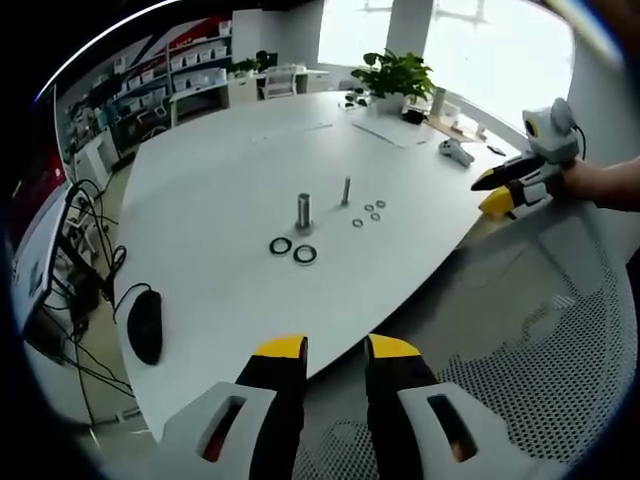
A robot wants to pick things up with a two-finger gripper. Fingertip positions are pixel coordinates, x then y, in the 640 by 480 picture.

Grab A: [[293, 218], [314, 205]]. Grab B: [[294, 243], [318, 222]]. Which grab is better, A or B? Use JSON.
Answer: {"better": "A", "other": "misses"}

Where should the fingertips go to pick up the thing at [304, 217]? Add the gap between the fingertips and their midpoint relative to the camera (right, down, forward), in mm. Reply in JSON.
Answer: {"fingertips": [[292, 208], [316, 217]], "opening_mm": 44, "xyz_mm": [-40, -46, 319]}

